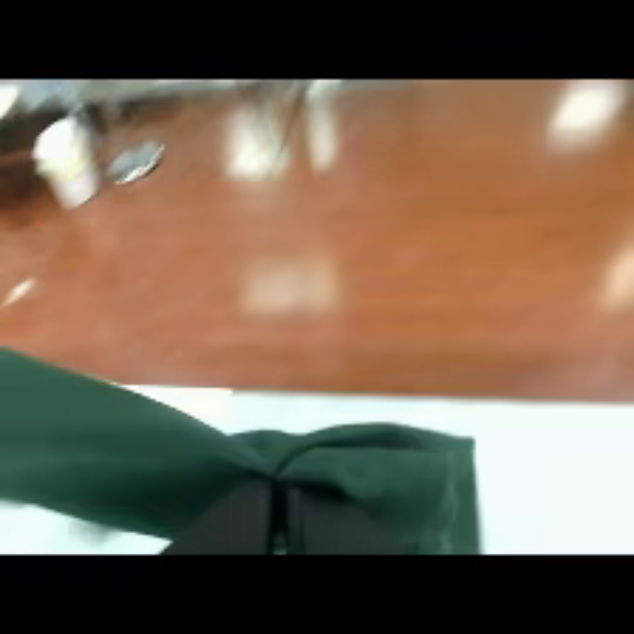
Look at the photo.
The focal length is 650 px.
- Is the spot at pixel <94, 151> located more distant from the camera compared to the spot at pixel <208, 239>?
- Yes.
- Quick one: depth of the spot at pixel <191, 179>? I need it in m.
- ~1.25 meters.
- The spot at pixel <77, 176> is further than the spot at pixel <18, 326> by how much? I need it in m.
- ~0.27 meters.
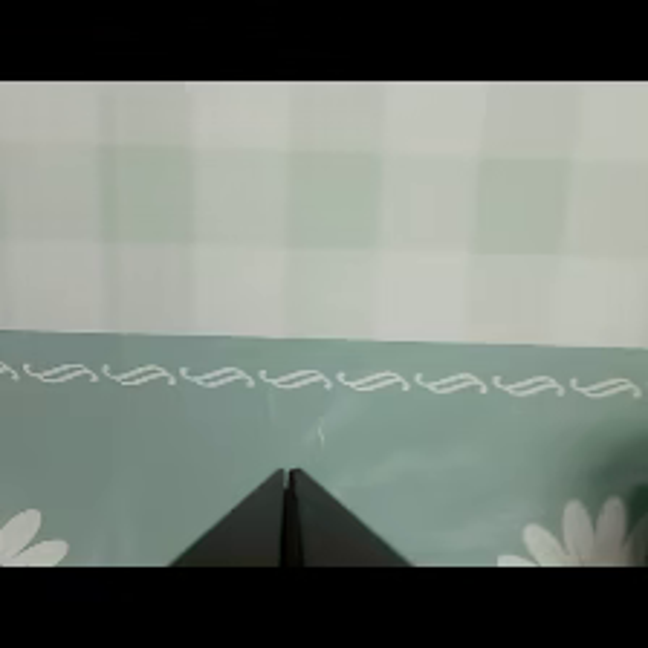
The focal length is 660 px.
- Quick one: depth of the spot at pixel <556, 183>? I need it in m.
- ~0.29 meters.
